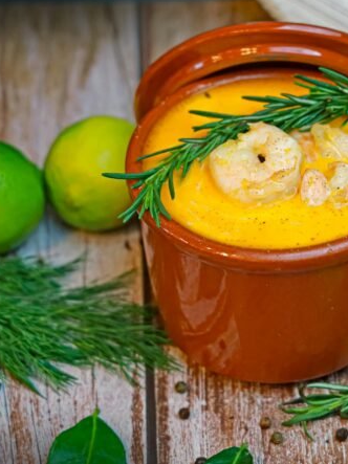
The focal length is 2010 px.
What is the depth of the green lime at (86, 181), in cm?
82.9
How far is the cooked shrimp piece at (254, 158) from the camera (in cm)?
75.2
